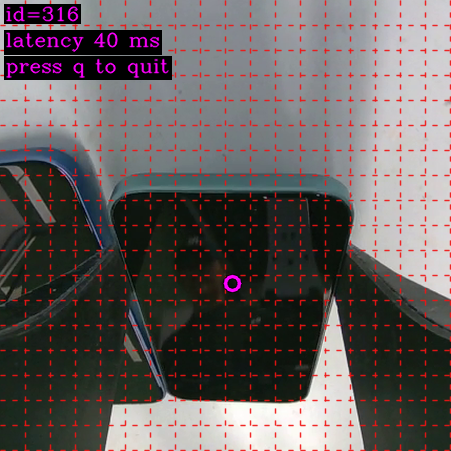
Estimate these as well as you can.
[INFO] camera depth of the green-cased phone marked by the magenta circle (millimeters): 150
